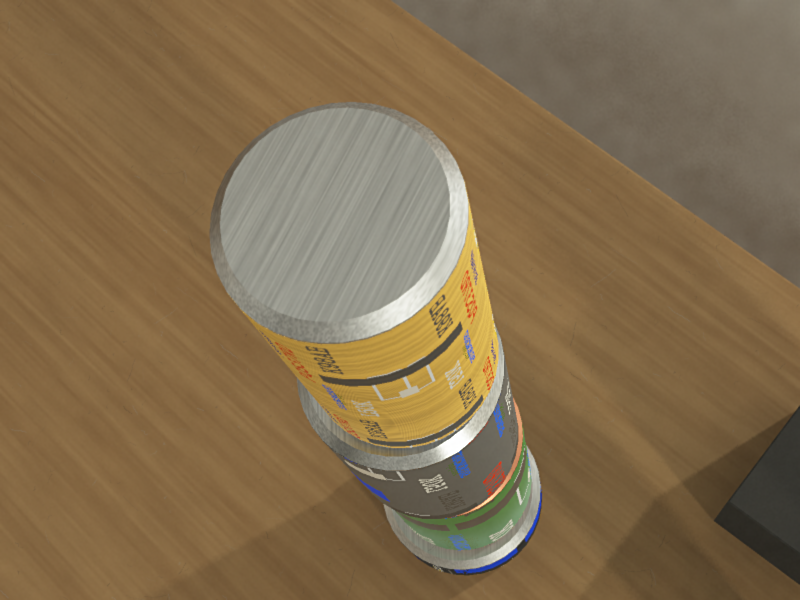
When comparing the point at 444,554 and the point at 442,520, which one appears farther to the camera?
the point at 444,554

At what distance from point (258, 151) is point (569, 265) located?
0.40 meters

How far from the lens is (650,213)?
66.4 centimetres

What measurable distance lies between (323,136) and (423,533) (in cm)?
30.5

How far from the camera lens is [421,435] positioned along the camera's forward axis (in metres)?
0.36

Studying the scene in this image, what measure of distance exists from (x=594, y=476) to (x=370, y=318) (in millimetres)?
383

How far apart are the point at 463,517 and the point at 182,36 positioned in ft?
1.41

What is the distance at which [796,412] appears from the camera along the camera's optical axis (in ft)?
1.81

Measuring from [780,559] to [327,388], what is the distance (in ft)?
1.14

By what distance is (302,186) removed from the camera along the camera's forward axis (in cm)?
27.6

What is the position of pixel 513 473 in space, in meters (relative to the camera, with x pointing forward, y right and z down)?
(0.482, 0.049, 0.076)

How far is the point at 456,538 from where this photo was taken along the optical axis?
0.53 m

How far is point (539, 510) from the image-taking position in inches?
23.45

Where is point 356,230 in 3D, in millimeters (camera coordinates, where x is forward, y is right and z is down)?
(270, -11, -17)

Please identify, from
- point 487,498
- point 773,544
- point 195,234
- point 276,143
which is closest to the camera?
point 276,143

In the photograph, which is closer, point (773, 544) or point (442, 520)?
point (442, 520)

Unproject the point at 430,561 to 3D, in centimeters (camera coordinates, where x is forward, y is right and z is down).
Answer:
(58.1, 1.6, 13.7)

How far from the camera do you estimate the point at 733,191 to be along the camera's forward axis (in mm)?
1155

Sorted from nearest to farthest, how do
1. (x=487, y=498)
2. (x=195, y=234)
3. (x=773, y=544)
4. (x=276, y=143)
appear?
(x=276, y=143) < (x=487, y=498) < (x=773, y=544) < (x=195, y=234)

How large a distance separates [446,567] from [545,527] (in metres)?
0.07

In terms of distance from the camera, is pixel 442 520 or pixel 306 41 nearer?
pixel 442 520

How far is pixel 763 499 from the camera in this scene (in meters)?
0.54

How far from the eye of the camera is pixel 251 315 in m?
0.27
